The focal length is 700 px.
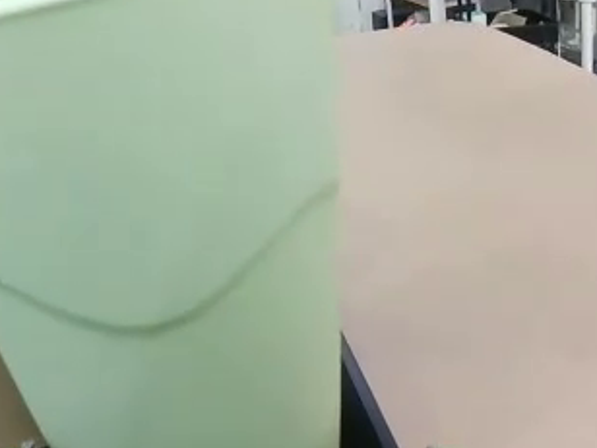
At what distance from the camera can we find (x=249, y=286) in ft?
0.36

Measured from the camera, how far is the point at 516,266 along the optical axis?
1.002ft

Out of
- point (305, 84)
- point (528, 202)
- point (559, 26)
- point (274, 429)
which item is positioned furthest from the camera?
point (559, 26)

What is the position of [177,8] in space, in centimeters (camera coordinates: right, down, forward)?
(-1.5, -2.7, 8.3)

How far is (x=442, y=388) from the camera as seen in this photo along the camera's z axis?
243 millimetres

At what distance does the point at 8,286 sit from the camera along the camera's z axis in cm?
10.5

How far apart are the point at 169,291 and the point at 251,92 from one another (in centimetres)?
3.3

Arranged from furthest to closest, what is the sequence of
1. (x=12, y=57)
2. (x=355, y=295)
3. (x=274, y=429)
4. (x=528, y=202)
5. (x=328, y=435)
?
(x=528, y=202), (x=355, y=295), (x=328, y=435), (x=274, y=429), (x=12, y=57)

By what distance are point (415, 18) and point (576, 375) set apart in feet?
10.12

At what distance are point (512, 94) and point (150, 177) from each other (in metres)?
0.46

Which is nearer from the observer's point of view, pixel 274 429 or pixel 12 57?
pixel 12 57

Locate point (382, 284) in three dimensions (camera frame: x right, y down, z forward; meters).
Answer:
(0.038, 0.026, 0.305)

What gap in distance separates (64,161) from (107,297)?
24mm

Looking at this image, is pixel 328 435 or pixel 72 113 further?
pixel 328 435

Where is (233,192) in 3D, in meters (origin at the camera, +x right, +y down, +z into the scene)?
(-0.009, -0.005, 0.100)

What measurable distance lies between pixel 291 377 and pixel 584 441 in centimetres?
13.6

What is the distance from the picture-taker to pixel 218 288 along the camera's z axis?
10.7 cm

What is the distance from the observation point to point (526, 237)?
1.071ft

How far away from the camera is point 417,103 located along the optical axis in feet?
1.66

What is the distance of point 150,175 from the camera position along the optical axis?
92 mm

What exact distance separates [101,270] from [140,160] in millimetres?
19

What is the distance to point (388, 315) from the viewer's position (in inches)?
11.20

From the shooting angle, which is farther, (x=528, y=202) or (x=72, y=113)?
(x=528, y=202)
